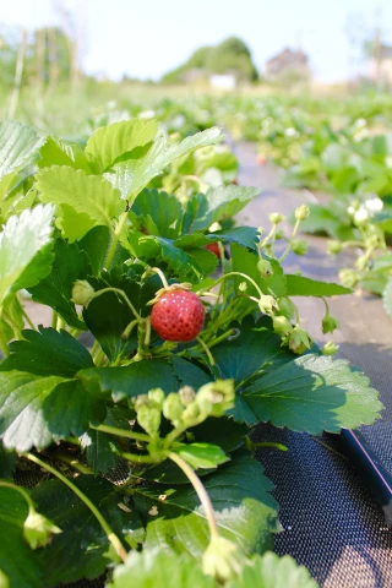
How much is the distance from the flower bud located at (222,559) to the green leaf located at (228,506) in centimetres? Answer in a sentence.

The direct distance between the flower bud located at (222,559) and the green leaf located at (228,506) works out to 6.4 centimetres.

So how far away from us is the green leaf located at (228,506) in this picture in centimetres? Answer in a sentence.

The distance from the camera to the green leaf located at (228,506) is 41.3 centimetres.

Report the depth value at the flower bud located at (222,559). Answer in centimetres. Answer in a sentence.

In camera coordinates, the flower bud located at (222,559) has a depth of 34.9 centimetres.

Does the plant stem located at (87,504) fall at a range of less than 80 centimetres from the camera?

yes

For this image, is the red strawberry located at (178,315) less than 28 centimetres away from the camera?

no

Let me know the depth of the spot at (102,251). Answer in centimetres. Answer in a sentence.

The spot at (102,251) lies at roughly 48.9 centimetres from the camera.

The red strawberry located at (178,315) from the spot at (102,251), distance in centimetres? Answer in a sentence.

Measured in 3D, the distance from the red strawberry located at (178,315) to the spot at (102,251) is 9.4 centimetres.

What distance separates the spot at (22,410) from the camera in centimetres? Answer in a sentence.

The z-distance from the camera to the spot at (22,410) is 40.4 centimetres.

